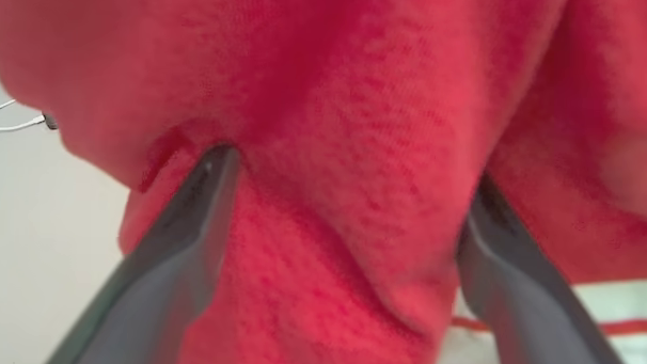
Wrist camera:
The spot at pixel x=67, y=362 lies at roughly 0.065 m from the camera.
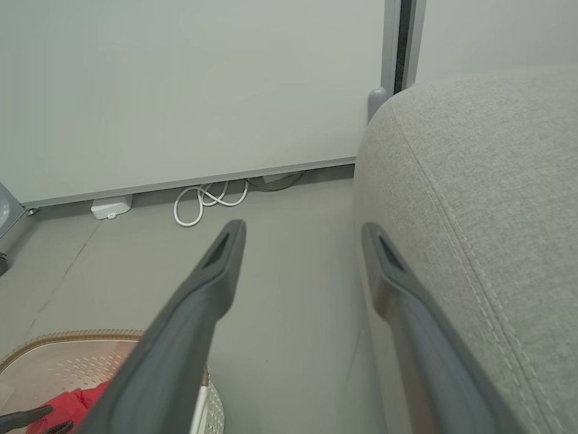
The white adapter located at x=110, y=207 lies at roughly 0.798 m from the camera.
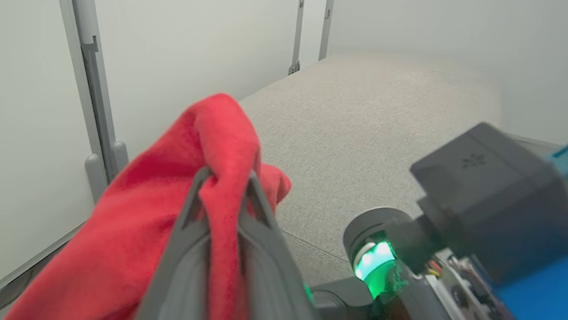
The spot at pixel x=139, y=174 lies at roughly 0.115 m from the camera.
